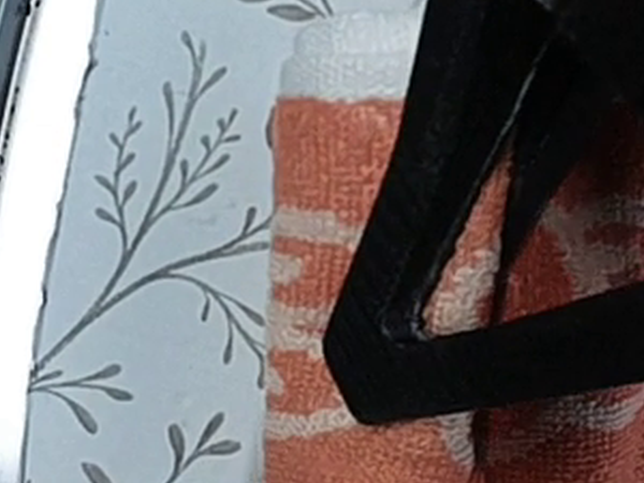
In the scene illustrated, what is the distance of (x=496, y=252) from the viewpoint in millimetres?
100

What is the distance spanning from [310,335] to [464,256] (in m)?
0.026

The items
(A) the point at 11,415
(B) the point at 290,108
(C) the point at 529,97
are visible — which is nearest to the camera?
(C) the point at 529,97

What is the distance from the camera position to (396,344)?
9.5 centimetres

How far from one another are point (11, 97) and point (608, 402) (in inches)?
5.15

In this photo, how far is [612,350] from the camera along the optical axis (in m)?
0.068

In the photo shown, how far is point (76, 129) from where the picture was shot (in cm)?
12.5

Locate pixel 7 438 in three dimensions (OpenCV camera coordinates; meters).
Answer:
(-0.061, 0.040, 0.132)

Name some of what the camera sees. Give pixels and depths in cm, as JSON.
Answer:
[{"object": "flowered tablecloth", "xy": [166, 220], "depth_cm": 12.7}]

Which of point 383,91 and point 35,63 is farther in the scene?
point 35,63

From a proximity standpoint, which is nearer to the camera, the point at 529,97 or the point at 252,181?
the point at 529,97

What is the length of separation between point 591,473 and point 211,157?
8.3 cm

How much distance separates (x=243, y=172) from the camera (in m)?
0.127

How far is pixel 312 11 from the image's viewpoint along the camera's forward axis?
127 millimetres

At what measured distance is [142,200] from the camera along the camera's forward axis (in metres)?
0.126

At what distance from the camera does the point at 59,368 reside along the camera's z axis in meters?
0.126

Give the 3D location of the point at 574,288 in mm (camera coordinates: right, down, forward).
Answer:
(40, 8, 111)
